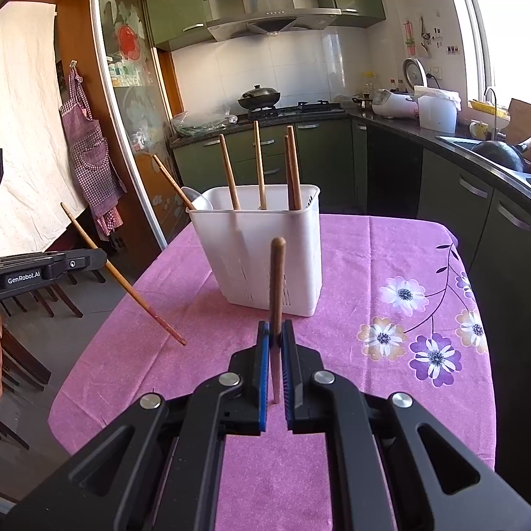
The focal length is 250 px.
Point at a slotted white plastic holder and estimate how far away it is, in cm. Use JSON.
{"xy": [235, 238], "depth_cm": 27.0}
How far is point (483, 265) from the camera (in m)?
0.573
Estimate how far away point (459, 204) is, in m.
0.648
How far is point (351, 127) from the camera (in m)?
1.508
